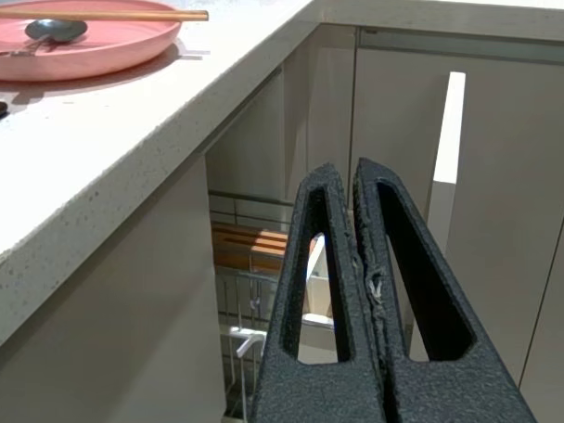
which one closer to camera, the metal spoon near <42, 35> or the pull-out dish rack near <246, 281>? the metal spoon
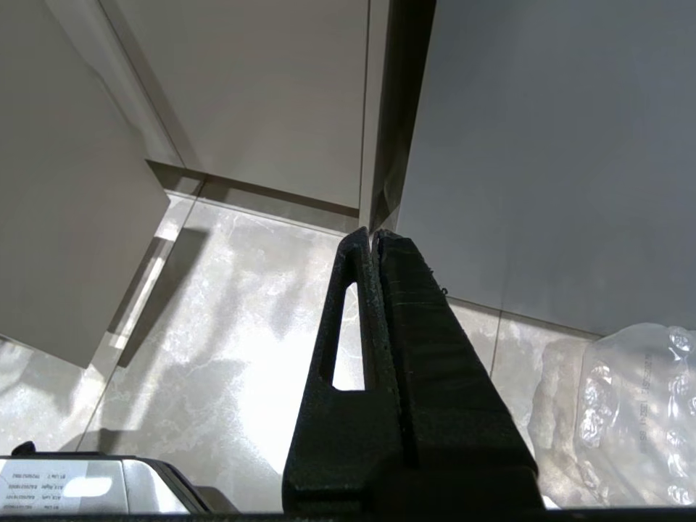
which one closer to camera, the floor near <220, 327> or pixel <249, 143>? pixel <249, 143>
